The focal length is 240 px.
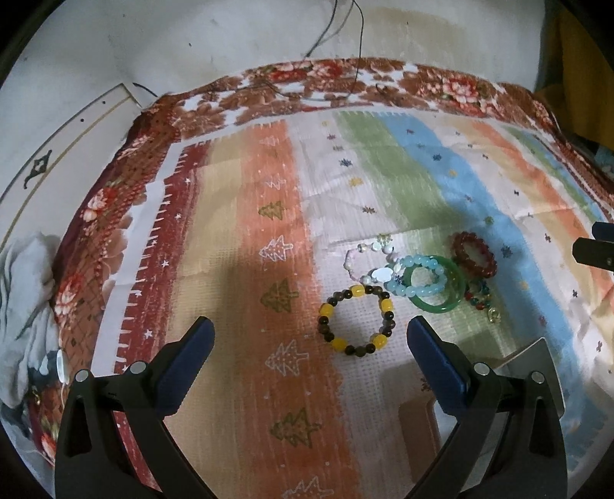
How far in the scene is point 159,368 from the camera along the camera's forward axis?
64 millimetres

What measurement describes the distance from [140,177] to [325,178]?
436 mm

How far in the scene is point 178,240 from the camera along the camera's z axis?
0.32 meters

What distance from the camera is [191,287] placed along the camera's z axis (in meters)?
0.27

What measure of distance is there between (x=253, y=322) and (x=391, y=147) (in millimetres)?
399

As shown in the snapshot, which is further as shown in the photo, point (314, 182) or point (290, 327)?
point (314, 182)

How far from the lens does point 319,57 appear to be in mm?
701

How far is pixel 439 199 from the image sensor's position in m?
0.33

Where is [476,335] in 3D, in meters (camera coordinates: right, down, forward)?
(0.184, 0.091, 0.203)

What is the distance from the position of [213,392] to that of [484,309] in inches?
12.19

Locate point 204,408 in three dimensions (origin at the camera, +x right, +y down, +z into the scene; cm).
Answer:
(-10.3, 15.0, 17.6)

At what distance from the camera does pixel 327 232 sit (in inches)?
11.76

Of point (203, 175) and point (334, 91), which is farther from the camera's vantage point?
point (334, 91)

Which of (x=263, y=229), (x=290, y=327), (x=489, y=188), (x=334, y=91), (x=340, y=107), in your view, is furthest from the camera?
(x=334, y=91)

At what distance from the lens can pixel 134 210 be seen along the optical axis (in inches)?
14.52

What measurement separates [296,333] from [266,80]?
2.796 feet

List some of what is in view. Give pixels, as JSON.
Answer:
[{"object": "clear-and-white beaded bracelet", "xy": [367, 260]}, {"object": "yellow-and-brown beaded bracelet", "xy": [356, 321]}]

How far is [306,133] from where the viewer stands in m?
0.46
